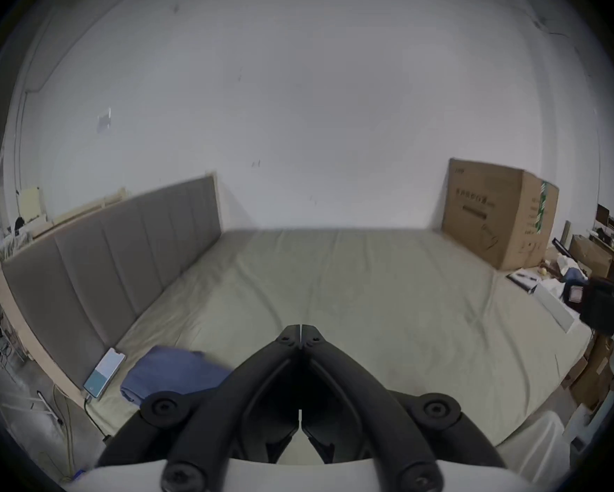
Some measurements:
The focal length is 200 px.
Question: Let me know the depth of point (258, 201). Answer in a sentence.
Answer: I'd estimate 115.5 cm.

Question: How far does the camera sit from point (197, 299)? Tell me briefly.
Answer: Looks like 57.9 cm.

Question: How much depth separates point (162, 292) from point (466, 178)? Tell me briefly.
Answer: Roughly 30.6 cm farther from the camera.

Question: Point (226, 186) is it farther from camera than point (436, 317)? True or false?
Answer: true

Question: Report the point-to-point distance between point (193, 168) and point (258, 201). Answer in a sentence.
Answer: That's roughly 48.0 cm.

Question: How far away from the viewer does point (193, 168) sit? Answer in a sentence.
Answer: I'd say 105.8 cm.

